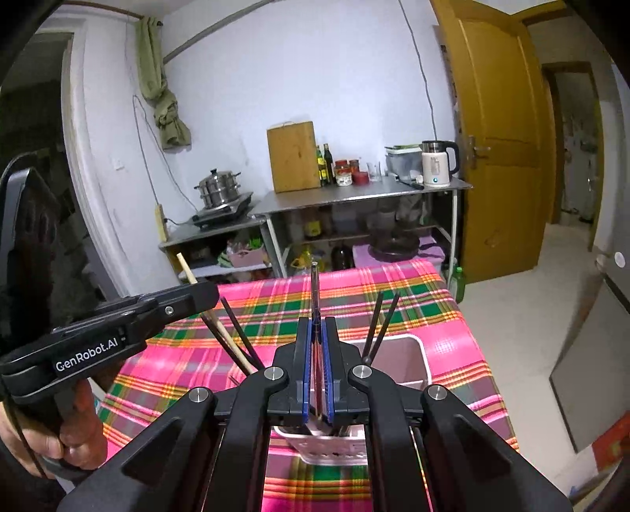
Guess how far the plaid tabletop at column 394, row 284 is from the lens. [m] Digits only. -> 0.538
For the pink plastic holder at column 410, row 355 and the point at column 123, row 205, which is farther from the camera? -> point at column 123, row 205
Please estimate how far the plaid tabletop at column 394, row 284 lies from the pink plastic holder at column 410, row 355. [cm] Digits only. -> 31.9
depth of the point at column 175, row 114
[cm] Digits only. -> 126.7
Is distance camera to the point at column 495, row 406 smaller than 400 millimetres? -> Yes.
